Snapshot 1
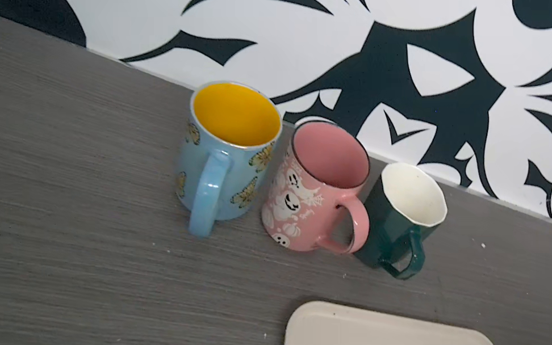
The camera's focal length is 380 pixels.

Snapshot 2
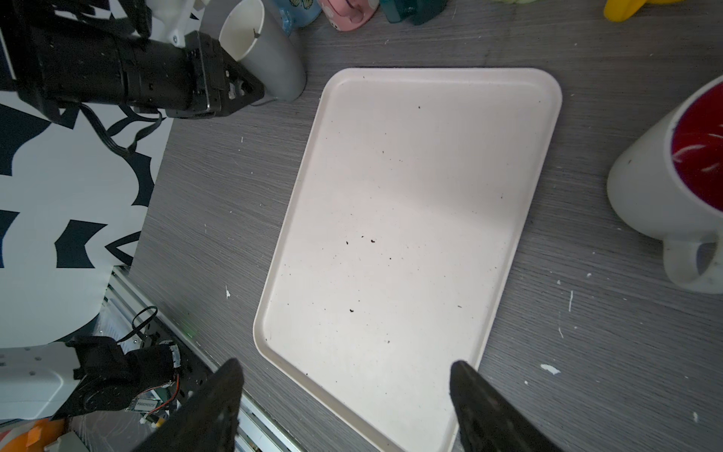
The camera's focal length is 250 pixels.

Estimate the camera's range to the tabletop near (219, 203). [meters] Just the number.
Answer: 0.449
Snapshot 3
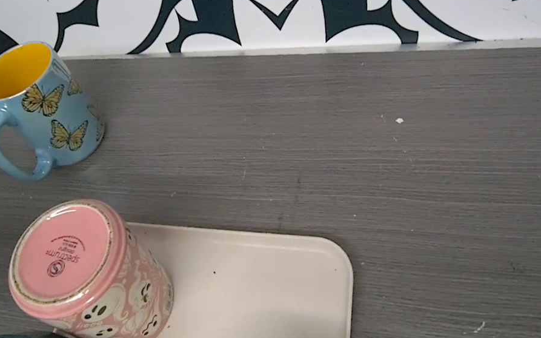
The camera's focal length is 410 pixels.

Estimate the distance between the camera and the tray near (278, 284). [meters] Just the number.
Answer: 0.371
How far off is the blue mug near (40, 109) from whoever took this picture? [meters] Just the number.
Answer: 0.433
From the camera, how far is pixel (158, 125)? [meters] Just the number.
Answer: 0.518
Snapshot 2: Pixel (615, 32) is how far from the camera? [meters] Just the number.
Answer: 0.225
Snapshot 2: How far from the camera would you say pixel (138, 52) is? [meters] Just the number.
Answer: 0.218
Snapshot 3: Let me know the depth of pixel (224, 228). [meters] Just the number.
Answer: 0.418
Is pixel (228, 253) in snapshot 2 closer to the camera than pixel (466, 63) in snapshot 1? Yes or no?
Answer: Yes.
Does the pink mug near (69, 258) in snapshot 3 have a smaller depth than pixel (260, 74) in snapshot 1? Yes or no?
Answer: Yes.
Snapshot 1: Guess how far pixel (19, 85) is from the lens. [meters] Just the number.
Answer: 0.492
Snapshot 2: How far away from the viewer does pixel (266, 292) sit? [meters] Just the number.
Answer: 0.361
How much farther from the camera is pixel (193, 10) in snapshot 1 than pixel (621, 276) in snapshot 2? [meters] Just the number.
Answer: 0.330
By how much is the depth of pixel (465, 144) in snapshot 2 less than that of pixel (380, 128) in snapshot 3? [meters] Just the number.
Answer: 0.182
